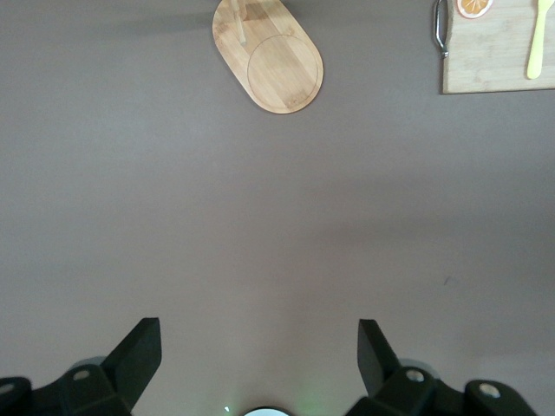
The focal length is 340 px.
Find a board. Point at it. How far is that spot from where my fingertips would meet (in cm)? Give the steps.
Where the fingertips would meet: pixel (259, 338), depth ~ 16.4 cm
Board: pixel (278, 65), depth ~ 56.7 cm
Ahead = object depth - fingertip depth = 56.7 - 16.4 = 40.3 cm
Right of the fingertips ~ 0.8 cm
Down from the fingertips ~ -31.0 cm
Distance = sqrt(ahead**2 + right**2 + down**2) = sqrt(40.3**2 + 0.8**2 + (-31.0)**2) = 50.9 cm
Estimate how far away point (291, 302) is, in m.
0.66
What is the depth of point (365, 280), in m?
0.65
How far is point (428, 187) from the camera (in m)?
0.62
